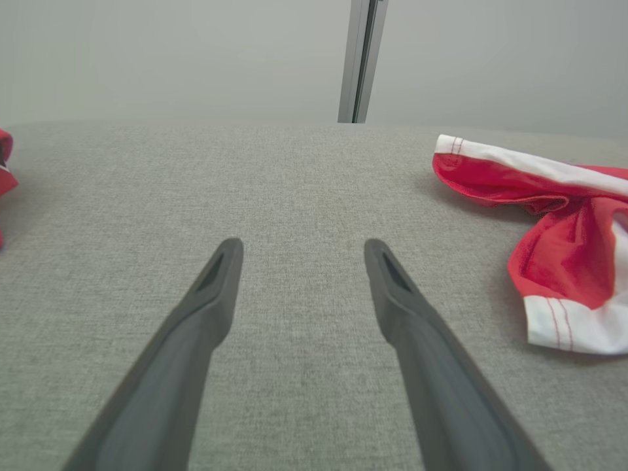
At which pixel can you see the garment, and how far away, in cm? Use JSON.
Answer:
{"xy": [615, 261], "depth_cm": 15.4}

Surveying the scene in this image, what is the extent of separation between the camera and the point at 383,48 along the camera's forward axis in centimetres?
59.2

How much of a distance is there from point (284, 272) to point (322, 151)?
0.532 feet

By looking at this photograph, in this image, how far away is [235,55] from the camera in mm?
582

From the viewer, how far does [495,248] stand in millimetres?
210

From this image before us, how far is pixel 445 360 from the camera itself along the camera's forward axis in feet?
0.210

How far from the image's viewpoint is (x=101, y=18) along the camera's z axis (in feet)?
1.759

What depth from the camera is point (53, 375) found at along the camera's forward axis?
14.1 cm

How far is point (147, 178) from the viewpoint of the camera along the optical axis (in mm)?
255

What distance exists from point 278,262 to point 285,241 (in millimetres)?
18

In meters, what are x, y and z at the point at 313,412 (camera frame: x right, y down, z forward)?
(0.000, 0.075, 0.137)

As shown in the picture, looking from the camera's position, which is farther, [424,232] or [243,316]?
[424,232]

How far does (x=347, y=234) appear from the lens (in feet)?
0.696

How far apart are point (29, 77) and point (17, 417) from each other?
0.756 meters

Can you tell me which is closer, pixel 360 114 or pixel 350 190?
pixel 350 190

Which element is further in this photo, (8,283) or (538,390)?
(8,283)

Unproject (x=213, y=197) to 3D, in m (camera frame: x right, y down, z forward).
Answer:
(-0.075, -0.029, 0.238)

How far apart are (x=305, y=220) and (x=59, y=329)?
149mm
